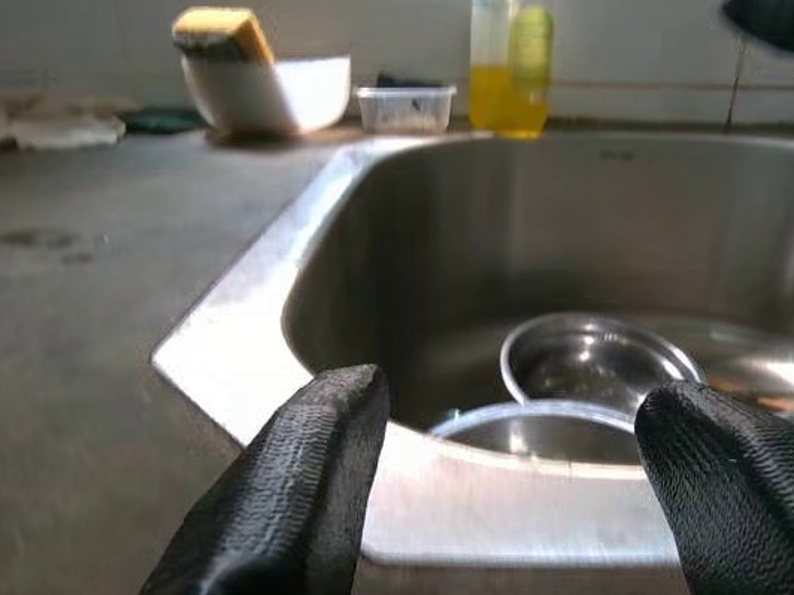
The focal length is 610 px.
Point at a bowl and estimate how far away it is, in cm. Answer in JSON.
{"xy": [288, 97], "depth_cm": 46.1}
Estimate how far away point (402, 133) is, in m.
0.504
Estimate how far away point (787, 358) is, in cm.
55.5
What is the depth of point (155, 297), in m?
0.208
